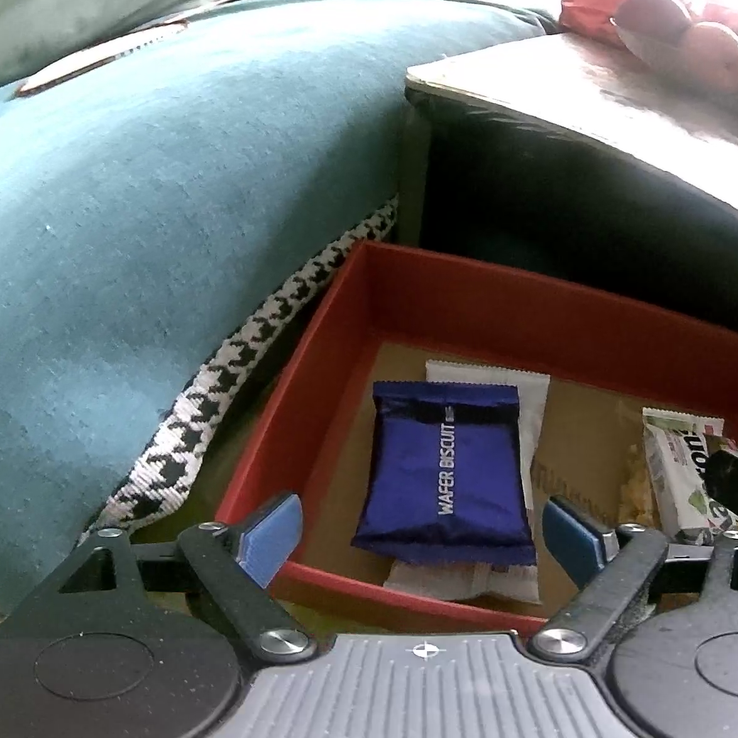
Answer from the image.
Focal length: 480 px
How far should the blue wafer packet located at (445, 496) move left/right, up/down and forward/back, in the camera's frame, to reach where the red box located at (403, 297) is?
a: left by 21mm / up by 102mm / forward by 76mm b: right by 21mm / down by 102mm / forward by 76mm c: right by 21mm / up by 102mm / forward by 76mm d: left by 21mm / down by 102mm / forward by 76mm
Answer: a
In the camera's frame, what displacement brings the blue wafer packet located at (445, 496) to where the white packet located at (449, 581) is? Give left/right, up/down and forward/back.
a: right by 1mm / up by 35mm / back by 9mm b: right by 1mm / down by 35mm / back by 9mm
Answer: b
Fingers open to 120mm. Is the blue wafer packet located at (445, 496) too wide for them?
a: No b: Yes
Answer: a
